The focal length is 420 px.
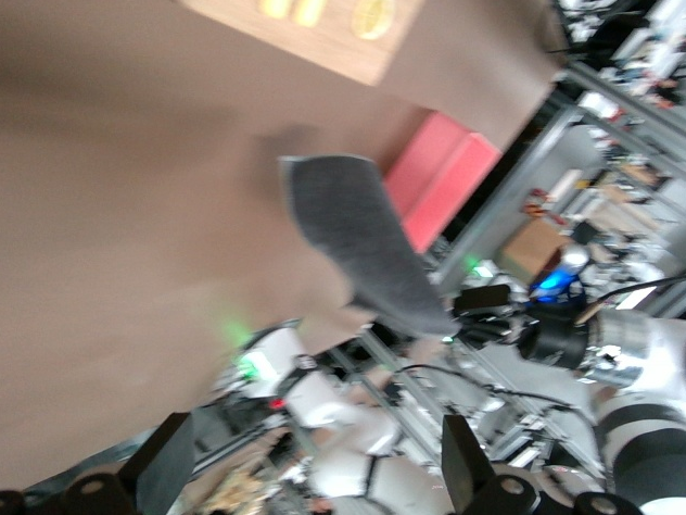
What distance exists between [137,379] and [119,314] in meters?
0.220

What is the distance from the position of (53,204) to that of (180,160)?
0.144 meters

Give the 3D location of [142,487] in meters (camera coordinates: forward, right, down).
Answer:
(0.114, -0.055, 0.063)

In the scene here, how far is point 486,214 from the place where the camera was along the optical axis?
7.045 ft

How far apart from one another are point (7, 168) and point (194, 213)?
231 mm

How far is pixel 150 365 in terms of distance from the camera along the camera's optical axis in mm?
783

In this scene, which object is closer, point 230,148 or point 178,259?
point 230,148

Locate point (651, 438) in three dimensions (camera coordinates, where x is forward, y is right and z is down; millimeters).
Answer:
(466, 349, 204)

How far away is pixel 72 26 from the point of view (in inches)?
13.71

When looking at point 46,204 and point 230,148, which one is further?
point 230,148

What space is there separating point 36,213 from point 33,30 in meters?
0.180

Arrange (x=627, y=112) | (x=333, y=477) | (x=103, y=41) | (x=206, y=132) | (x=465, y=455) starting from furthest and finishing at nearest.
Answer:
(x=627, y=112), (x=333, y=477), (x=206, y=132), (x=103, y=41), (x=465, y=455)

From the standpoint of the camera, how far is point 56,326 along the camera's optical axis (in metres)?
0.555

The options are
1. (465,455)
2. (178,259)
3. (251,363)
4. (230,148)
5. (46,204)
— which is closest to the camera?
(465,455)

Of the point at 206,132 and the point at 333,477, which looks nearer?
the point at 206,132

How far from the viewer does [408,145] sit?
88.9cm

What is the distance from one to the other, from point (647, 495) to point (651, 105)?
1.056m

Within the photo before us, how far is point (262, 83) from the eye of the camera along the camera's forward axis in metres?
0.522

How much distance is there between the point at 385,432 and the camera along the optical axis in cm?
94.4

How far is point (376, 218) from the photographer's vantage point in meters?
0.532

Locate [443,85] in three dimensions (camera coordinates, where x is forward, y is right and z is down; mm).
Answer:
(837, 200, -342)

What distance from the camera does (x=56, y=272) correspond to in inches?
19.62

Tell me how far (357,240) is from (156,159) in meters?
0.254
